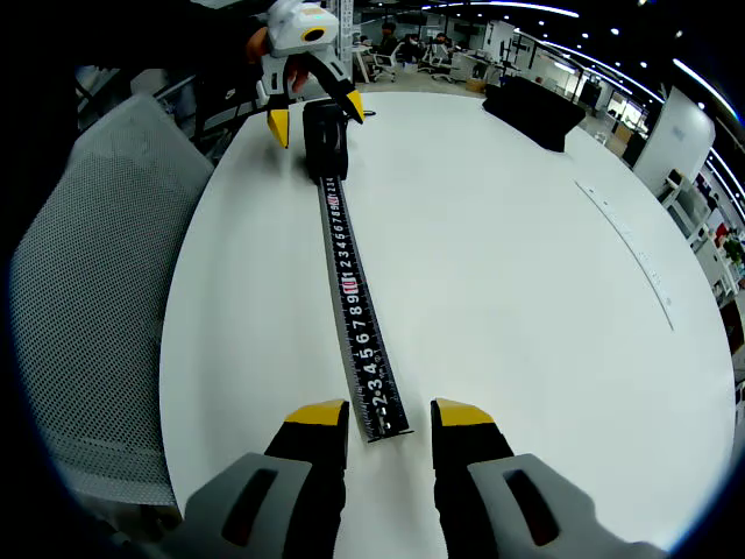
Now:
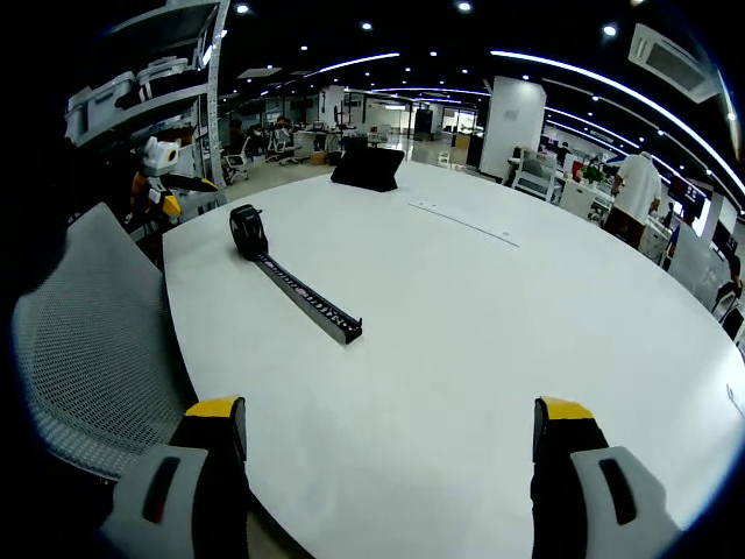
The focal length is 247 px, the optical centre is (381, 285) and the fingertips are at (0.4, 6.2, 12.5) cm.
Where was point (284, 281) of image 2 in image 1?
[332, 228]
